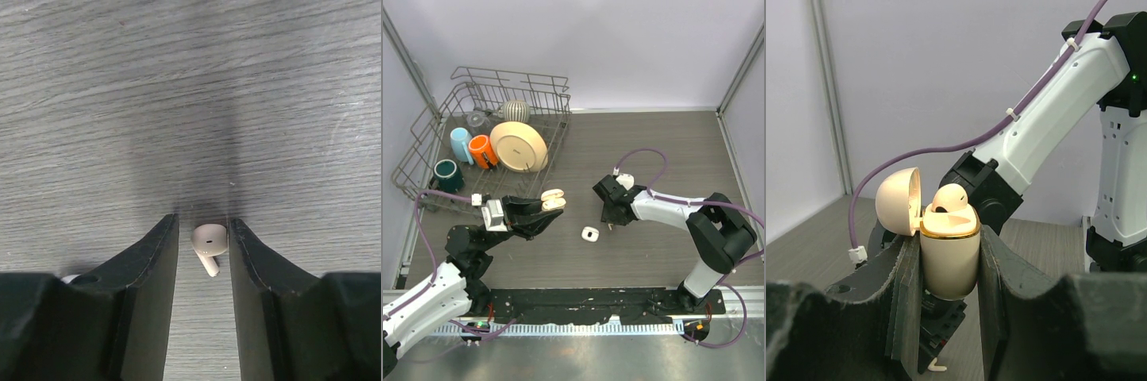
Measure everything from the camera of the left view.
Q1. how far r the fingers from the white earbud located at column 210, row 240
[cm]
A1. Roughly 0.7 cm.

